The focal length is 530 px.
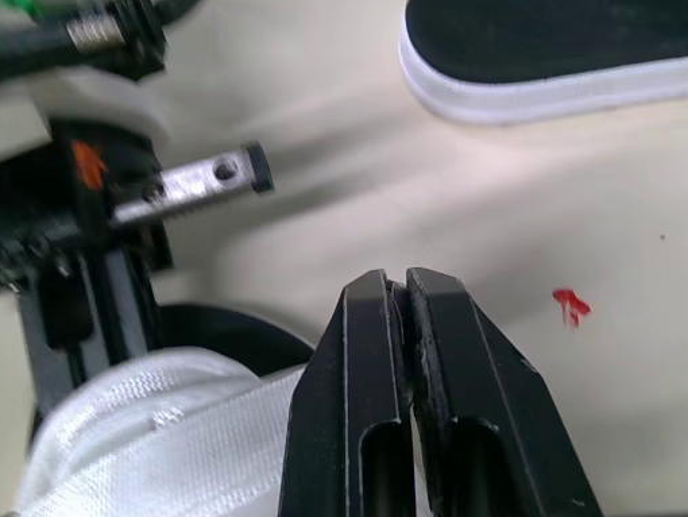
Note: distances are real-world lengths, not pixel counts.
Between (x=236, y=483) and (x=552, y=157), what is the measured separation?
0.568ft

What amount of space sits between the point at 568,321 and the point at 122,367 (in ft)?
0.449

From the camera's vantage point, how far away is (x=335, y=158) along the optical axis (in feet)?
0.698

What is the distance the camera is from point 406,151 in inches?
8.36

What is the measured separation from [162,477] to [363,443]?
0.053 metres

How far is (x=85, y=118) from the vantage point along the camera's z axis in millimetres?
138

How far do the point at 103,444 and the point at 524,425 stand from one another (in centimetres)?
8.7

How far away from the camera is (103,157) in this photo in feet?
0.460

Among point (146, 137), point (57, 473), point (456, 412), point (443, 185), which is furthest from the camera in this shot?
point (443, 185)

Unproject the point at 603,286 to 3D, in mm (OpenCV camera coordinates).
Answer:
(90, 10, 181)

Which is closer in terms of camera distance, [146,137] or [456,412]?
[456,412]

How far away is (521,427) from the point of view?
6.2 centimetres

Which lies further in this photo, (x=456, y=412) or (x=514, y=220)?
(x=514, y=220)

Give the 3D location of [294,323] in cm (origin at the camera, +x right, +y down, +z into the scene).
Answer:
(-1.7, 2.2, 18.2)

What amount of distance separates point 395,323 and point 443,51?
16.8 cm

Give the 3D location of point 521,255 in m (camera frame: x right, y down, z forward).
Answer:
(0.064, -0.001, 0.188)

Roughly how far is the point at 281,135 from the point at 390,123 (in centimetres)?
4.6

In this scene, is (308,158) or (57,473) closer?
(57,473)

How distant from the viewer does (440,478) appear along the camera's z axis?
0.218 ft

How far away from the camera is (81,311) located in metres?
0.141

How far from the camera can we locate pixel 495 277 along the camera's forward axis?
184mm

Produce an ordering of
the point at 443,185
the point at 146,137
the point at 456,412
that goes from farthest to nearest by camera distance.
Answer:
the point at 443,185 > the point at 146,137 > the point at 456,412

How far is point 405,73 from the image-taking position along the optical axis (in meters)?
0.227
